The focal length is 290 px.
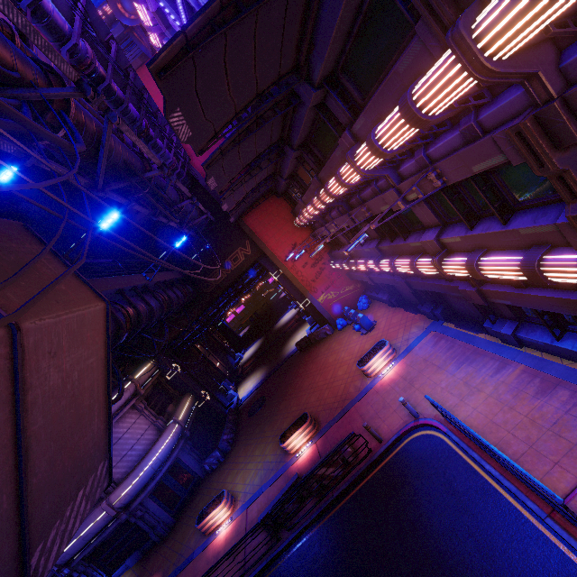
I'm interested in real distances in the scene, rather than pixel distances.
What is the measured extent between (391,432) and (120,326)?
38.8ft

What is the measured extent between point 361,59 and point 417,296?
12.7 m

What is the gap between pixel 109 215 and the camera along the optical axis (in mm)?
8297

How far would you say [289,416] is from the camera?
63.6ft

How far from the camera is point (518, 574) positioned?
21.6 feet

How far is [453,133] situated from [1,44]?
29.1 feet

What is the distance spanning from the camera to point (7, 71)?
4.39 metres

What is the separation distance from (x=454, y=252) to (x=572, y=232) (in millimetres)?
4048

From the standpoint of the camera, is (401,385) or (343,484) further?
(401,385)

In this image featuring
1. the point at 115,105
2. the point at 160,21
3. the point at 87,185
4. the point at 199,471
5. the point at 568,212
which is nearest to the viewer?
the point at 568,212

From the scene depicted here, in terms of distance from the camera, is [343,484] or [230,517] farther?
[230,517]

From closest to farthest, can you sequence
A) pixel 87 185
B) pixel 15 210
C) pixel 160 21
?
pixel 87 185, pixel 160 21, pixel 15 210

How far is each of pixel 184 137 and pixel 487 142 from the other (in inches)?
274

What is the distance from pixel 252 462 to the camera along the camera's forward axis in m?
18.3

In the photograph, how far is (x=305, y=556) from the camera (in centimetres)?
1082

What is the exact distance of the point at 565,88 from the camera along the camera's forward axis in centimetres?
448

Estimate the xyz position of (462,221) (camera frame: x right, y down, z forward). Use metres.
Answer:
(5.54, -2.13, 9.16)

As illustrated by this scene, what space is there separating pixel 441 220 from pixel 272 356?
2614 cm

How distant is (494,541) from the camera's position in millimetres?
7332

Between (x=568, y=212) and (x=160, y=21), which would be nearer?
(x=568, y=212)

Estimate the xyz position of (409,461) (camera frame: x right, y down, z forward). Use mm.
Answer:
(4518, 6433, 10750)

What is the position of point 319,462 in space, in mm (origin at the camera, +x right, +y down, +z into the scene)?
(1284, 7200, 11906)

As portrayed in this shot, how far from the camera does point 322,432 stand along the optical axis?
51.0 ft
